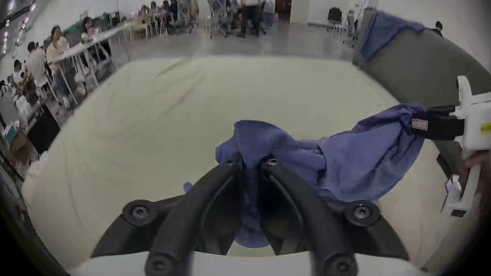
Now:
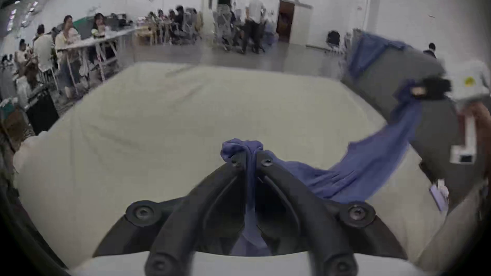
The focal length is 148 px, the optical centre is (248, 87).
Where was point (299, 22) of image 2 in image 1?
[298, 0]
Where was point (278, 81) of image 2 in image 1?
[285, 69]
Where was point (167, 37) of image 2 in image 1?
[163, 27]
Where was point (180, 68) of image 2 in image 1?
[173, 63]
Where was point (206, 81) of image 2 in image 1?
[202, 76]
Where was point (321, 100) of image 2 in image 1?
[334, 88]
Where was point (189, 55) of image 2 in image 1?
[187, 44]
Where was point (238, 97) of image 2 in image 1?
[241, 93]
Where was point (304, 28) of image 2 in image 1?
[304, 6]
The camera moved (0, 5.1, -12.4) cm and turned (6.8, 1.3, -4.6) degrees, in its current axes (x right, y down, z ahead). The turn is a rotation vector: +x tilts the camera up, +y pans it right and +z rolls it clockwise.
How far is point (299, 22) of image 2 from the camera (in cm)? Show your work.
Match in image 1: (298, 0)
Lens distortion: too large to triangulate
Depth ≈ 641.5 cm
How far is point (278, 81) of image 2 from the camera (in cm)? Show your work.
Match in image 1: (285, 69)
Lens distortion: small
Corrected for the turn = (285, 69) rotated by (-6.8, -1.3, 4.6) degrees = (282, 90)
Disparity in y = 90 − 81 = 9 px, too small to triangulate
Depth ≈ 106.3 cm
